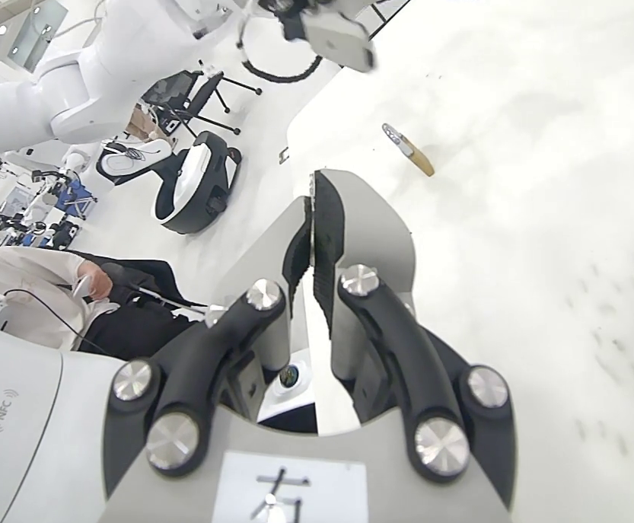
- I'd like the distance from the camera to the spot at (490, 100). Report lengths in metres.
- about 0.334m
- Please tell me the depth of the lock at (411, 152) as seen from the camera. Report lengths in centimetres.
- about 34.2cm
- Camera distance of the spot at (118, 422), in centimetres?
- about 7.2cm
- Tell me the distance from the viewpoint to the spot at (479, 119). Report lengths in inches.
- about 13.2in
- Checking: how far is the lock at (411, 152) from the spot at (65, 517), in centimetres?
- about 49.1cm
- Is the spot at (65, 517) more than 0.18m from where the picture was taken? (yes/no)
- yes
